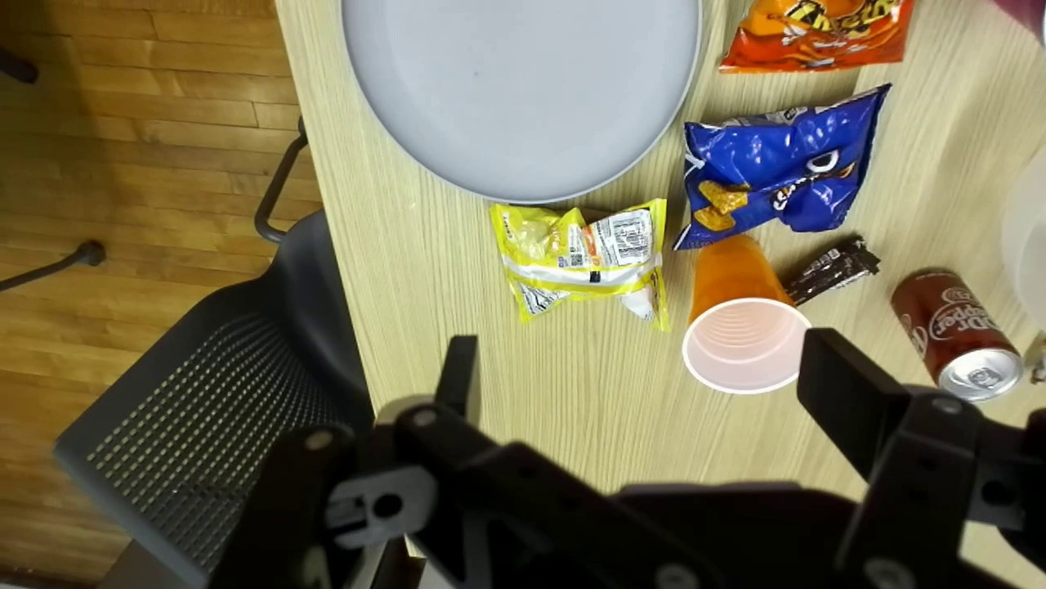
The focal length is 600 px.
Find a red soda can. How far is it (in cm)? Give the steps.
Pixel: (952, 327)
Endpoints: (906, 275), (998, 395)
Size in pixels = sqrt((998 - 906)**2 + (395 - 275)**2) = 151 px
True size ~ 11.3 cm
Distance from the camera = focal length * true size / size in pixels = 600 * 11.3 / 151 = 44.9 cm
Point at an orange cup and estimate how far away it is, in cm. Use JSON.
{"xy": [739, 327], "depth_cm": 50.0}
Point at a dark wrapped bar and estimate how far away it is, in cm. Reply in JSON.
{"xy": [833, 270], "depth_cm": 50.3}
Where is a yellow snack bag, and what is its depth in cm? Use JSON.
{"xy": [584, 254], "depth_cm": 49.9}
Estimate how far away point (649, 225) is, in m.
0.468
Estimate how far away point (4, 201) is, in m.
1.852
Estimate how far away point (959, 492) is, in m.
0.086
